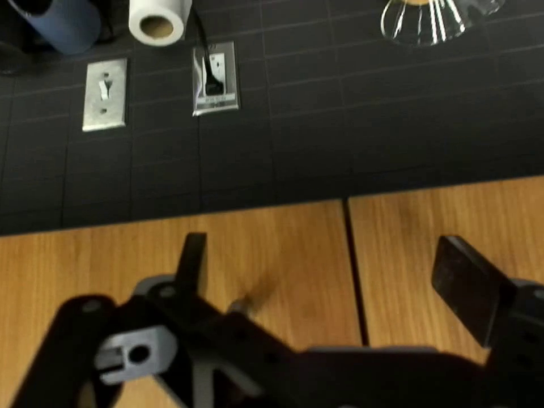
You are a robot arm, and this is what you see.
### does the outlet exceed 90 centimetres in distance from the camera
no

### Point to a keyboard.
no keyboard visible

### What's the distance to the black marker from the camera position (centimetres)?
no black marker visible

